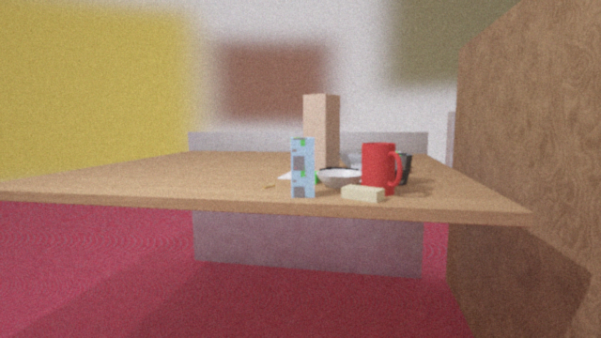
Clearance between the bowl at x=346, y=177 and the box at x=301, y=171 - 5.8 cm
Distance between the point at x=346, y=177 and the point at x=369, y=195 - 11.2 cm
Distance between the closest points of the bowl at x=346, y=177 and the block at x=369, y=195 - 3.5 cm
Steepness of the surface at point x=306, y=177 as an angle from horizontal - 90 deg
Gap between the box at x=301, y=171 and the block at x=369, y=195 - 5.8 cm
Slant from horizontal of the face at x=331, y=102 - 90 deg
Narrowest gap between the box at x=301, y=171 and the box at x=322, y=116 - 25.8 cm
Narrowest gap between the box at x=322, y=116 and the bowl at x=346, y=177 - 10.1 cm
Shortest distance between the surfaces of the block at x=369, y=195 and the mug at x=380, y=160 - 1.2 cm
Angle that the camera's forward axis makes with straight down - 82 deg
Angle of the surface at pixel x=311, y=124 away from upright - 0 deg
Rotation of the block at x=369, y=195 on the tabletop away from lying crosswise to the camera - 37 deg
